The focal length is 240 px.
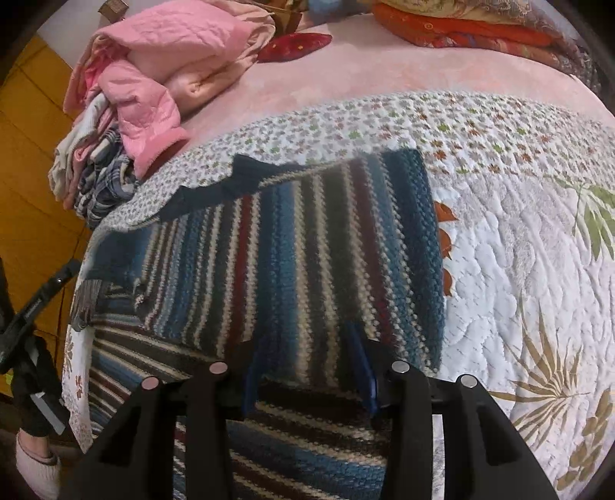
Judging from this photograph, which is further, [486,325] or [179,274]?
[179,274]

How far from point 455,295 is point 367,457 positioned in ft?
0.389

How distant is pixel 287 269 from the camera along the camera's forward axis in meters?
0.172

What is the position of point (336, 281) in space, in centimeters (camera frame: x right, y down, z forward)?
(1.9, 1.2, 15.1)

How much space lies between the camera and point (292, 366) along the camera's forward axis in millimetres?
145

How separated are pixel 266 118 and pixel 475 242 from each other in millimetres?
330

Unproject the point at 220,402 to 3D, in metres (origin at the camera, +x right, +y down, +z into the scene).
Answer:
(-0.028, 0.045, 0.062)

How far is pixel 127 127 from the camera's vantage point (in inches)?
14.79

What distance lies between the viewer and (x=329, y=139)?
0.241 metres

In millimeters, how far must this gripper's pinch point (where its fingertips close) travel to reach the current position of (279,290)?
48

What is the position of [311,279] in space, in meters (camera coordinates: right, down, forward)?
(0.003, 0.012, 0.162)

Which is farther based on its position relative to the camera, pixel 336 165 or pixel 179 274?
pixel 179 274

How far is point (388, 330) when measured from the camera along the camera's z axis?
123 millimetres

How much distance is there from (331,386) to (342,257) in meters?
0.084

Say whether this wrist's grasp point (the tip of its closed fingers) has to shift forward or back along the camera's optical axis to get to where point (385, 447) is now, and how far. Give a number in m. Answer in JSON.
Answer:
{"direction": "back", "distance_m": 0.025}

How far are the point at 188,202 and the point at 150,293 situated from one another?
127mm

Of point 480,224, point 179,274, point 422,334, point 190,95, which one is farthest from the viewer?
point 190,95

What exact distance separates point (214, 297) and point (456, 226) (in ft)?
0.668

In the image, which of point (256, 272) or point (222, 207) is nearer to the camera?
point (256, 272)

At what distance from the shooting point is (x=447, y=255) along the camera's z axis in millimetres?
144

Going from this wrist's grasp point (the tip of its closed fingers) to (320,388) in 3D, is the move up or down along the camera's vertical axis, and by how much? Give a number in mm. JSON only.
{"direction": "down", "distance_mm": 44}

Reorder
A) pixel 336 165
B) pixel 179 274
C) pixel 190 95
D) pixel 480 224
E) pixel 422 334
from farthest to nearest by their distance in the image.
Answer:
pixel 190 95, pixel 179 274, pixel 336 165, pixel 480 224, pixel 422 334

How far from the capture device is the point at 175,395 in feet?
0.209

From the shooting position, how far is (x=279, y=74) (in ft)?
1.353

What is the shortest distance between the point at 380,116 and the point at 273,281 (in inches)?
8.80

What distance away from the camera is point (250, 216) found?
208mm

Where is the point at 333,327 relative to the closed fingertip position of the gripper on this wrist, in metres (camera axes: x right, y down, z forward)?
(0.015, 0.004, 0.012)
